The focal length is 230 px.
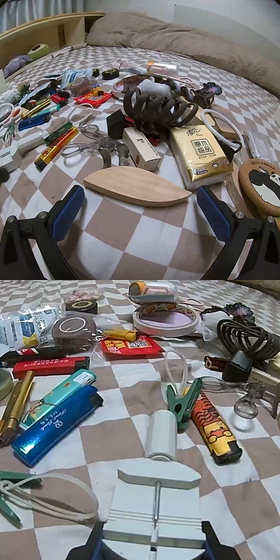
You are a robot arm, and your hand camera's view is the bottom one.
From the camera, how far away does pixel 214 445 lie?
15.6 cm

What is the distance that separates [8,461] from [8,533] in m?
0.05

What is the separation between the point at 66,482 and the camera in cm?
13.1

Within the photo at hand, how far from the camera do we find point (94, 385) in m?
0.20

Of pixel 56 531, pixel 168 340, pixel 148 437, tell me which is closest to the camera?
pixel 56 531

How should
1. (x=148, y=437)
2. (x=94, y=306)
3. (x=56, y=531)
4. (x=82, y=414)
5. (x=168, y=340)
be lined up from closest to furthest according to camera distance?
(x=56, y=531) → (x=148, y=437) → (x=82, y=414) → (x=168, y=340) → (x=94, y=306)

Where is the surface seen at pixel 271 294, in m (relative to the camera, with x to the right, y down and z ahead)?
(0.571, -0.616, 0.797)

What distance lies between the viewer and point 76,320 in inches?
9.40

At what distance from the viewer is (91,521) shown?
4.50 inches

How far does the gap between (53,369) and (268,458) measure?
0.678 ft

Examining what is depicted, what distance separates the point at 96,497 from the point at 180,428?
0.08m

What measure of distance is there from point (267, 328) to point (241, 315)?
149 millimetres

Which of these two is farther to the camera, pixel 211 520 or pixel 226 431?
pixel 226 431

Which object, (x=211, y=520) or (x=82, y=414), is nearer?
(x=211, y=520)

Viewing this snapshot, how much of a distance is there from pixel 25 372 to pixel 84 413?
0.09 meters

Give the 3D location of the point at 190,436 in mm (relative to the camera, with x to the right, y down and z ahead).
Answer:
(37, 12, 168)

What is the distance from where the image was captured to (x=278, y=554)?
0.346ft

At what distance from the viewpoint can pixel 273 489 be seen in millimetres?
141

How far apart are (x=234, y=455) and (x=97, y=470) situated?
0.10 metres

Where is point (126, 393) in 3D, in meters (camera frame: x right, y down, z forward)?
(-0.011, -0.023, 0.195)

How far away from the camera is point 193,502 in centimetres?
10.7

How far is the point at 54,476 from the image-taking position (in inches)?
5.14
